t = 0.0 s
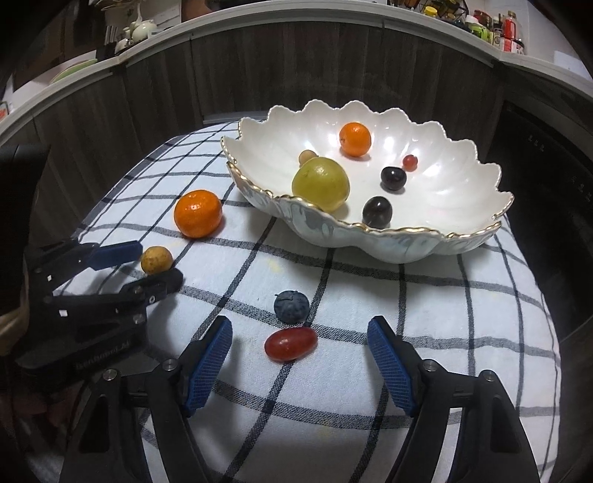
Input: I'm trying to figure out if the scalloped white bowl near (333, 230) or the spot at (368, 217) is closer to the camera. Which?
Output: scalloped white bowl near (333, 230)
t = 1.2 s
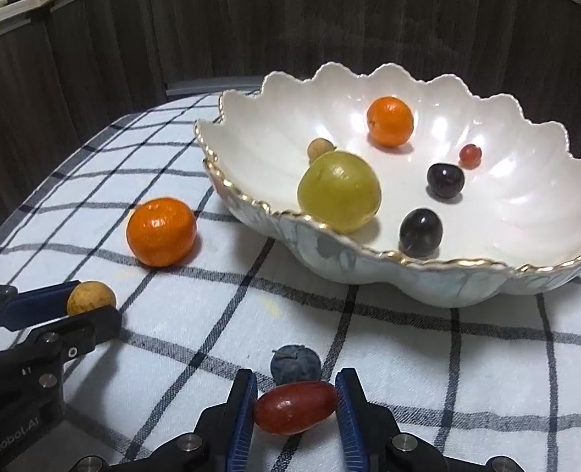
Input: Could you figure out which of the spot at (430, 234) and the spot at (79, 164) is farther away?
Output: spot at (79, 164)
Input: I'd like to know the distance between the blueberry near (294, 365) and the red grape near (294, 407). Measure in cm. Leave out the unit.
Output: 3.7
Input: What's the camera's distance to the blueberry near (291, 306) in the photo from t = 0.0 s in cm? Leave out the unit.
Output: 13.6
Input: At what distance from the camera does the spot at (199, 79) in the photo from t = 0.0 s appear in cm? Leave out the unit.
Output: 54.7
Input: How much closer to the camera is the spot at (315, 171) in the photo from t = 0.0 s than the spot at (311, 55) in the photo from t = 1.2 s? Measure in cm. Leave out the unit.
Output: 47.6
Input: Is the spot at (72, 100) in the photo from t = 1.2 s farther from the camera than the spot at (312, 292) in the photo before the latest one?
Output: yes
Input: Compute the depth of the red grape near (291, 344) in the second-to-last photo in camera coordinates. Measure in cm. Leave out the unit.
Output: 11.9
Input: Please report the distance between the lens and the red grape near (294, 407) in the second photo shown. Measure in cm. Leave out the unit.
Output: 10.0
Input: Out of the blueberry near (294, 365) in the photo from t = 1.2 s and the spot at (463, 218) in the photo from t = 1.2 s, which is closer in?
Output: blueberry near (294, 365) in the photo from t = 1.2 s
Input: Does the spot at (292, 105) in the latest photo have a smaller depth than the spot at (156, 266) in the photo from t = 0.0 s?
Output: no
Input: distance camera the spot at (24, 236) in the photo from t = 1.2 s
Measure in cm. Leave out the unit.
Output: 23.9
